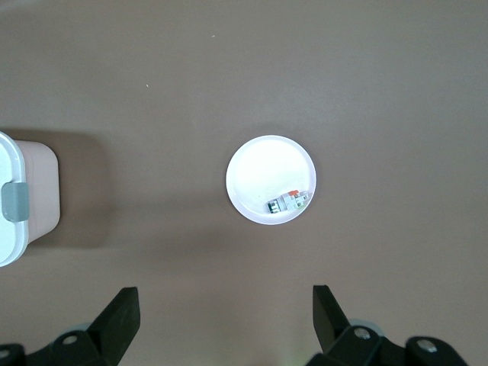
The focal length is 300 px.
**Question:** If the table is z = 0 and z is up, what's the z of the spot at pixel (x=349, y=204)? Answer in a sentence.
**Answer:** Its height is 0 millimetres.

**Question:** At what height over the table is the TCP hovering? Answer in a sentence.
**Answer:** The drop is 467 millimetres.

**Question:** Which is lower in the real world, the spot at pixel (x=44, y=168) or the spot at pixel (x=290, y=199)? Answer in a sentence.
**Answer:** The spot at pixel (x=290, y=199) is lower.

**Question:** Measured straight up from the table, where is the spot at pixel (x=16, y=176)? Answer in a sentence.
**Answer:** It's 153 millimetres up.

